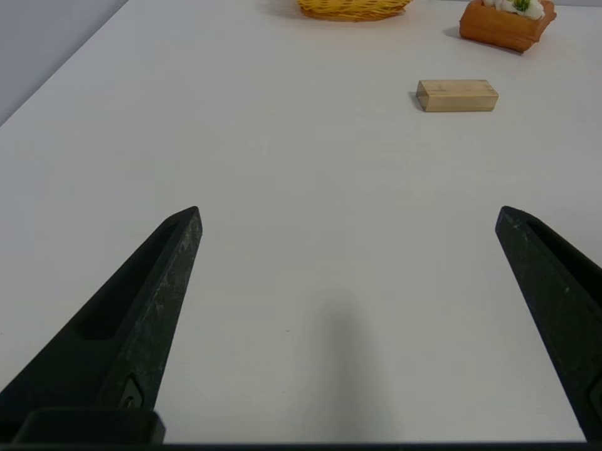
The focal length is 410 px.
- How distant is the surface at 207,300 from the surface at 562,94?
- The distance separating the surface at 562,94 and the surface at 207,300 is roughly 14.3 inches.
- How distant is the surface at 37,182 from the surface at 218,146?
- The distance separating the surface at 218,146 and the surface at 37,182 is roughly 4.7 inches.
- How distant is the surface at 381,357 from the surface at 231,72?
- The distance separating the surface at 231,72 and the surface at 381,357 is roughly 11.8 inches.
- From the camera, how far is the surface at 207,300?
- The surface at 207,300 sits 8.0 inches from the camera.
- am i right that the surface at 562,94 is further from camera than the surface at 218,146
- Yes.
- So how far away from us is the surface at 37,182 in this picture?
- The camera depth at the surface at 37,182 is 10.5 inches.
